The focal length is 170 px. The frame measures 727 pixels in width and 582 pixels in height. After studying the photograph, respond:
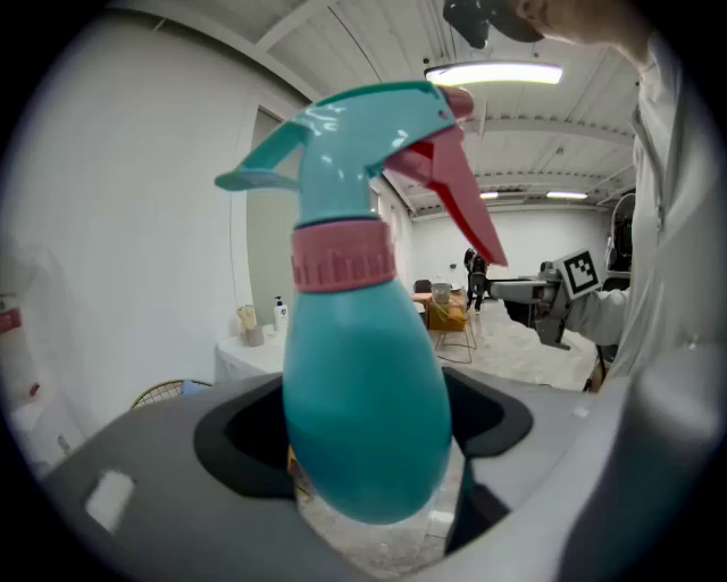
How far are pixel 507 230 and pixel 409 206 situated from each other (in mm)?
2915

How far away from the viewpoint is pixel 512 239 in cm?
385.1

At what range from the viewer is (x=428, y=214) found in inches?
178.96

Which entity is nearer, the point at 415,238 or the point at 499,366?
the point at 499,366

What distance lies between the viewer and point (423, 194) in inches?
135.59

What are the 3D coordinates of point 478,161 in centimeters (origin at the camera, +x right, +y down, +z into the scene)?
(210.7, -237.3, 239.8)

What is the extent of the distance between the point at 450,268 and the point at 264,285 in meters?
4.660

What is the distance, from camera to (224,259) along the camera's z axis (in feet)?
2.308

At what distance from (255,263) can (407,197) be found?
3.585 meters

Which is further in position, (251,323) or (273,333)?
(273,333)

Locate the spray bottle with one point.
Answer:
[361,397]

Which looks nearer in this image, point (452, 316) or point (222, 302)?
point (222, 302)

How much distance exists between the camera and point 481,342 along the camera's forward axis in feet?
6.581

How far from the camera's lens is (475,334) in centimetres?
228.8

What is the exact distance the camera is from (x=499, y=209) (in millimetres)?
3630

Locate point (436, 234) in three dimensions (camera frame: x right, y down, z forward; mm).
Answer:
(2035, -1563, 4554)

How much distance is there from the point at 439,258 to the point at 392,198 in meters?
2.199

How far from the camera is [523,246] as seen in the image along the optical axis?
3772mm
